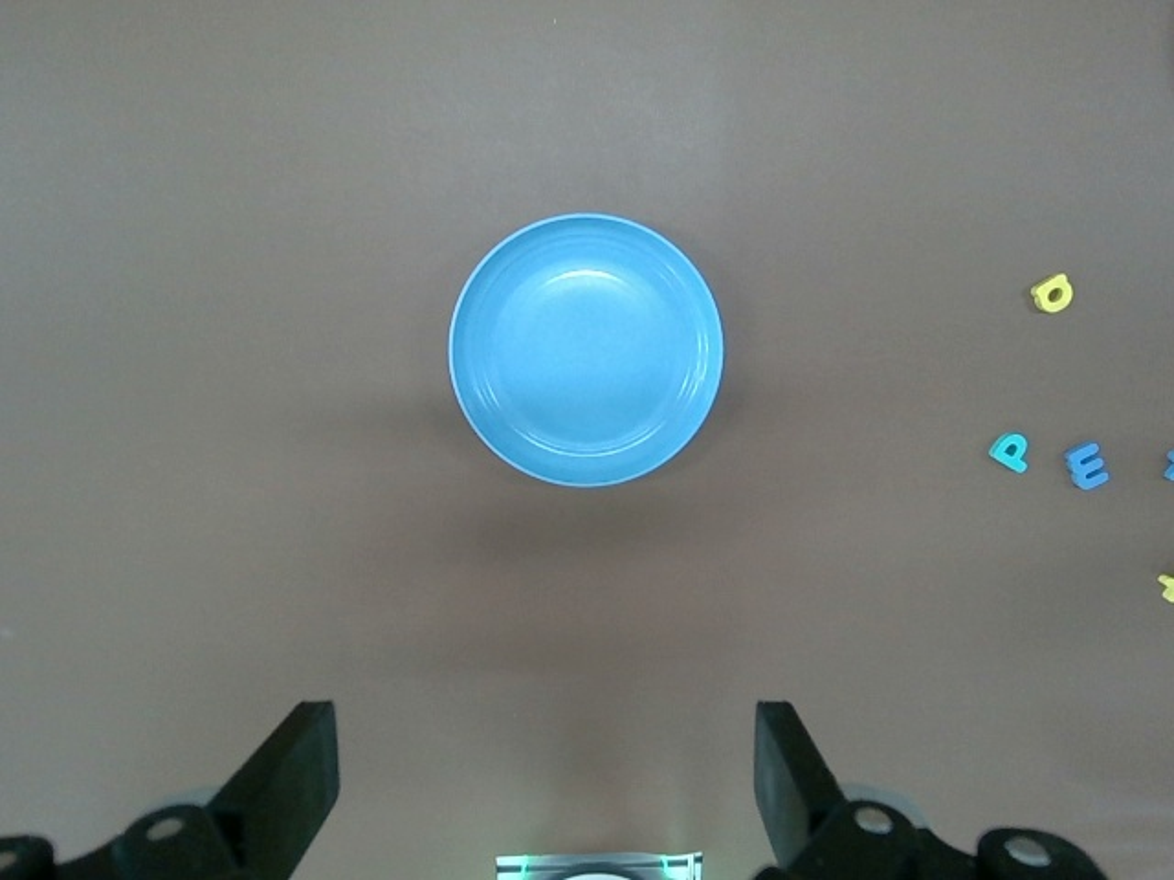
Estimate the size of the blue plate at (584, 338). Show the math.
Physical span ~ 19.6 cm
Edges: (586, 215), (586, 486)
Apparent span = 486 - 215 = 271 px
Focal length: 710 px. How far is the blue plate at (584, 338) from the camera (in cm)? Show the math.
Distance from the camera = focal length * physical span / apparent span = 710 * 19.6 / 271 = 51.4 cm
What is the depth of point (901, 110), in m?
0.496
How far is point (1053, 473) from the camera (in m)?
0.570
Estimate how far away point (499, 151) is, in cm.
49.7
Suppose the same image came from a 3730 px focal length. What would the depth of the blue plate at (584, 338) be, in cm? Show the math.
Distance from the camera = focal length * physical span / apparent span = 3730 * 19.6 / 271 = 269.8 cm
